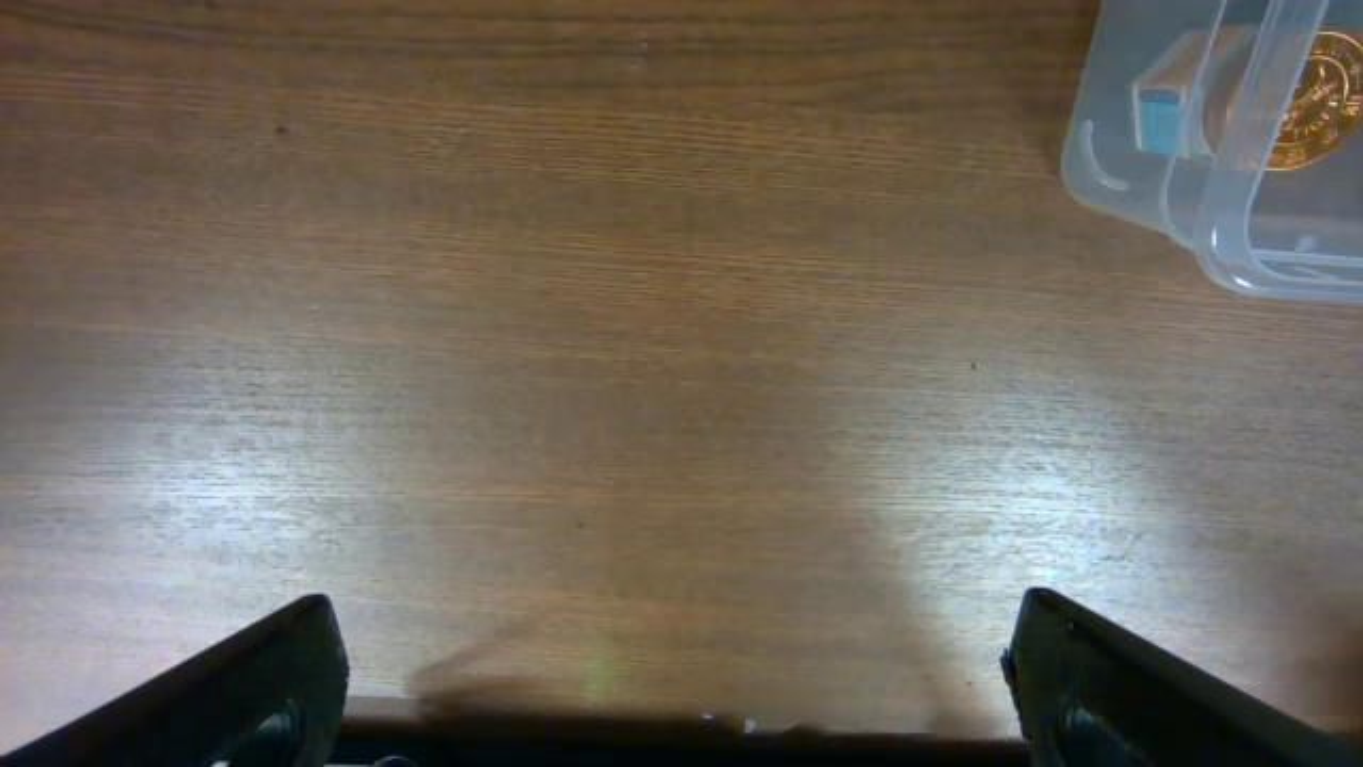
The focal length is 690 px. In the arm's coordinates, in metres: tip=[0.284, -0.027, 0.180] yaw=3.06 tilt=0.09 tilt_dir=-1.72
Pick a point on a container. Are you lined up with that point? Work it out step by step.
Container: at (1214, 145)
Spot straight below the gripper: (680, 297)
Error right in the picture ≈ 0.128 m
Error up in the picture ≈ 0.062 m
Picture right, in the arm's axes = (cos(yaw), sin(yaw)) = (cos(3.06), sin(3.06)) = (-0.997, 0.082)
Picture up, in the arm's axes = (-sin(yaw), cos(yaw)) = (-0.082, -0.997)
Move = error right * picture right + error up * picture up = 0.128 * (-0.997, 0.082) + 0.062 * (-0.082, -0.997) = (-0.133, -0.051) m
Goal = tip + move = (0.284, -0.027) + (-0.133, -0.051) = (0.151, -0.078) m
Distance to move = sqrt((-0.133)^2 + (-0.051)^2) = 0.142 m
Lined up (within 0.02 m)? 0.142 >= 0.02, so no
